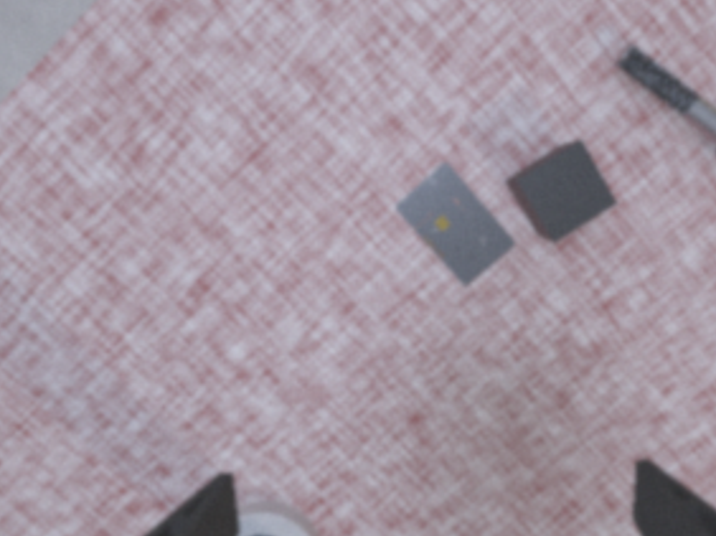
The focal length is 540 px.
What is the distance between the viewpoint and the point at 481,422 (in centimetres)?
44.1

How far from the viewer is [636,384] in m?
0.42

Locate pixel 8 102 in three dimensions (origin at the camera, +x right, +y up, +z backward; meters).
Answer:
(-0.250, 0.120, -0.438)

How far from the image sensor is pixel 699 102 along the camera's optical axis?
1.182 feet

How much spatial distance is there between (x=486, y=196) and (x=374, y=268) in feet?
0.34

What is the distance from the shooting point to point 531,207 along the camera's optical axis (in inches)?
14.25

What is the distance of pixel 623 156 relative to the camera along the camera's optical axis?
395 millimetres

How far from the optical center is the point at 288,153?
42.2 cm

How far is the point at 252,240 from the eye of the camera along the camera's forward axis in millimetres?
436

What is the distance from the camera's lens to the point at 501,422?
43.9 centimetres

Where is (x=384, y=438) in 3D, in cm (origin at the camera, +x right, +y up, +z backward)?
(2.5, -14.3, -45.1)
